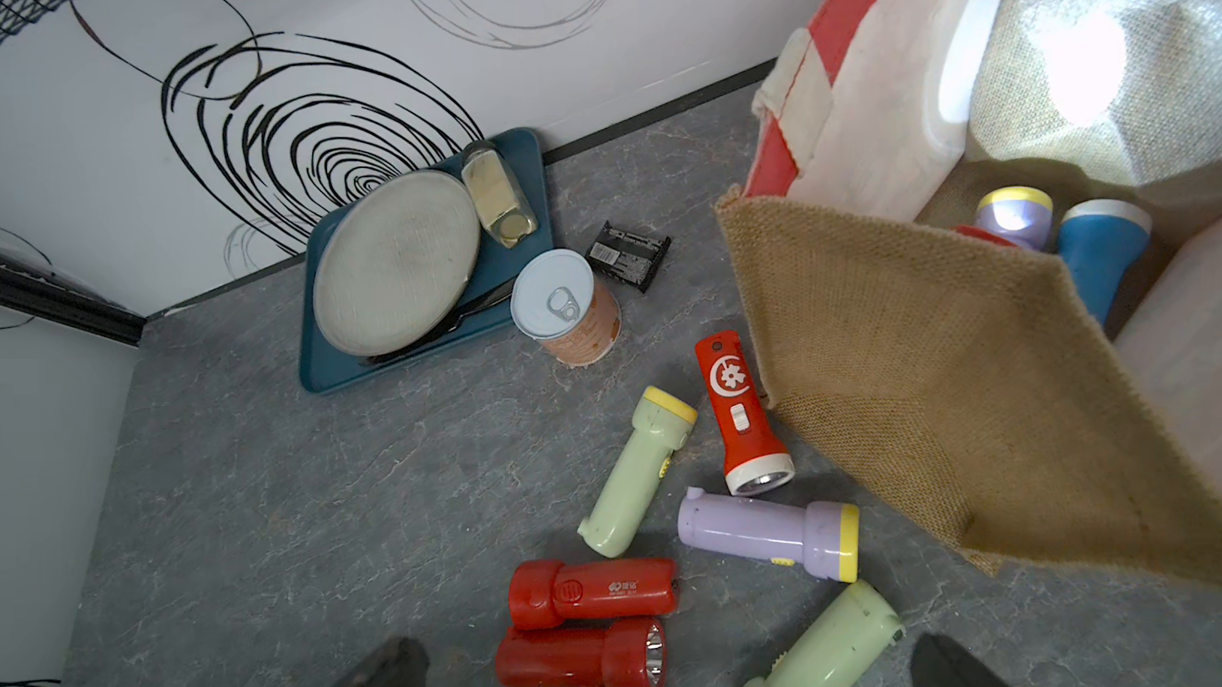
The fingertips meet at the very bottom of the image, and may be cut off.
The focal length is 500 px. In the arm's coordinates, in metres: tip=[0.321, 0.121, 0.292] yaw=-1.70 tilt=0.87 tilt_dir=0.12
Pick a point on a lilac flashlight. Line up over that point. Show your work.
Lilac flashlight: pixel (734, 525)
Where the gripper would land: (790, 608)
Error right in the picture ≈ -0.030 m
Error up in the picture ≈ 0.048 m
Picture right, in the arm's axes = (cos(yaw), sin(yaw)) = (cos(-1.70), sin(-1.70)) = (-0.129, -0.992)
Picture up, in the arm's axes = (-sin(yaw), cos(yaw)) = (0.992, -0.129)
Move = error right · picture right + error up · picture up = -0.030 · (-0.129, -0.992) + 0.048 · (0.992, -0.129) = (0.051, 0.024) m
Goal = tip + move = (0.321, 0.121) + (0.051, 0.024) = (0.372, 0.145) m
Length of the move = √(0.051² + 0.024²) = 0.056 m
Lined up before moving (within 0.02 m)? 0.056 ≥ 0.02, so no
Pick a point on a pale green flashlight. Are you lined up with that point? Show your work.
Pale green flashlight: pixel (664, 419)
Where the gripper would land: (790, 608)
Error right in the picture ≈ -0.078 m
Error up in the picture ≈ 0.118 m
Picture right, in the arm's axes = (cos(yaw), sin(yaw)) = (cos(-1.70), sin(-1.70)) = (-0.129, -0.992)
Picture up, in the arm's axes = (-sin(yaw), cos(yaw)) = (0.992, -0.129)
Move = error right · picture right + error up · picture up = -0.078 · (-0.129, -0.992) + 0.118 · (0.992, -0.129) = (0.127, 0.062) m
Goal = tip + move = (0.321, 0.121) + (0.127, 0.062) = (0.448, 0.183) m
Length of the move = √(0.127² + 0.062²) = 0.141 m
Lined up (within 0.02 m)? 0.141 ≥ 0.02, so no
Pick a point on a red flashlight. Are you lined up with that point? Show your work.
Red flashlight: pixel (614, 660)
Where the gripper would land: (790, 608)
Error right in the picture ≈ -0.112 m
Error up in the picture ≈ -0.031 m
Picture right, in the arm's axes = (cos(yaw), sin(yaw)) = (cos(-1.70), sin(-1.70)) = (-0.129, -0.992)
Picture up, in the arm's axes = (-sin(yaw), cos(yaw)) = (0.992, -0.129)
Move = error right · picture right + error up · picture up = -0.112 · (-0.129, -0.992) + (-0.031) · (0.992, -0.129) = (-0.016, 0.115) m
Goal = tip + move = (0.321, 0.121) + (-0.016, 0.115) = (0.305, 0.236) m
Length of the move = √((-0.016)² + 0.115²) = 0.116 m
Lined up (within 0.02 m)? 0.116 ≥ 0.02, so no
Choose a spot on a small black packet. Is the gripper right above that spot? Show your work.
Small black packet: pixel (623, 253)
Where the gripper would land: (790, 608)
Error right in the picture ≈ -0.127 m
Error up in the picture ≈ 0.276 m
Picture right, in the arm's axes = (cos(yaw), sin(yaw)) = (cos(-1.70), sin(-1.70)) = (-0.129, -0.992)
Picture up, in the arm's axes = (-sin(yaw), cos(yaw)) = (0.992, -0.129)
Move = error right · picture right + error up · picture up = -0.127 · (-0.129, -0.992) + 0.276 · (0.992, -0.129) = (0.290, 0.090) m
Goal = tip + move = (0.321, 0.121) + (0.290, 0.090) = (0.611, 0.211) m
Length of the move = √(0.290² + 0.090²) = 0.304 m
Lined up (within 0.02 m)? 0.304 ≥ 0.02, so no
